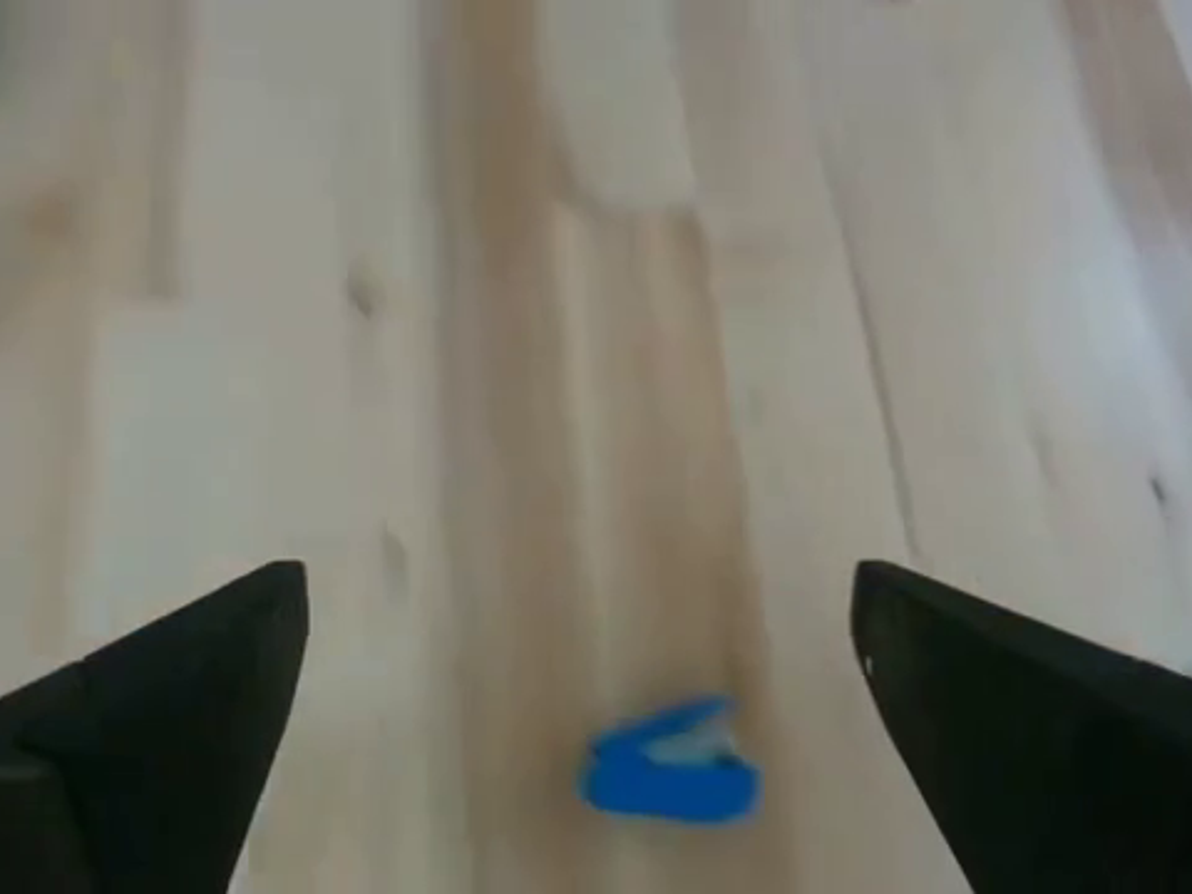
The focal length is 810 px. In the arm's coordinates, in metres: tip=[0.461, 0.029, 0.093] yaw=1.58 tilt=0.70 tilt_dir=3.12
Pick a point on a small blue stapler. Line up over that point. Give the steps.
Small blue stapler: pixel (674, 768)
Where the gripper would land: (541, 665)
Error right in the image: about 0.029 m
Error up in the image: about -0.024 m
Image right, in the arm's axes = (cos(yaw), sin(yaw)) = (cos(1.58), sin(1.58)) = (-0.009, 1.000)
Image up, in the arm's axes = (-sin(yaw), cos(yaw)) = (-1.000, -0.009)
Move = error right * image right + error up * image up = 0.029 * (-0.009, 1.000) + (-0.024) * (-1.000, -0.009) = (0.024, 0.029) m
New position = tip + move = (0.461, 0.029) + (0.024, 0.029) = (0.485, 0.058) m
Distance to move = sqrt(0.024^2 + 0.029^2) = 0.038 m
Lined up already (within 0.02 m)? 0.038 >= 0.02, so no
